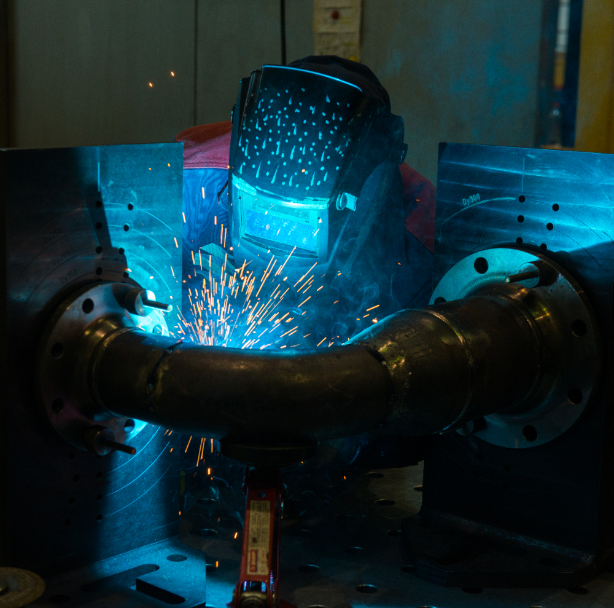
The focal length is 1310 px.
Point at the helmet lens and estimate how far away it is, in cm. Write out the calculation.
Pixel: (279, 224)
Edge pixels: (240, 209), (318, 239)
Apparent span = √((318 - 240)² + (239 - 209)²) = 84 px
True span ≈ 12.4 cm
Distance = focal length · true span / apparent span = 1310 · 12.4 / 84 = 193.4 cm
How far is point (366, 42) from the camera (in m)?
2.219
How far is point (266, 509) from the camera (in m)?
1.621
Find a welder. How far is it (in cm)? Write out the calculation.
Pixel: (314, 206)
Edge pixels: (265, 68), (403, 465)
Apparent span = √((403 - 265)² + (465 - 68)²) = 420 px
True span ≈ 64.1 cm
Distance = focal length · true span / apparent span = 1310 · 64.1 / 420 = 199.9 cm
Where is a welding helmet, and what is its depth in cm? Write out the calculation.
Pixel: (304, 160)
Edge pixels: (258, 264), (344, 61)
Apparent span = √((344 - 258)² + (264 - 61)²) = 220 px
True span ≈ 32.9 cm
Distance = focal length · true span / apparent span = 1310 · 32.9 / 220 = 195.9 cm
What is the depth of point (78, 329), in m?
1.703
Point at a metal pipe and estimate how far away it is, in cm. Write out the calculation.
Pixel: (331, 380)
Edge pixels: (92, 396), (540, 359)
Apparent span = √((540 - 92)² + (396 - 359)²) = 450 px
True span ≈ 56.5 cm
Distance = focal length · true span / apparent span = 1310 · 56.5 / 450 = 164.5 cm
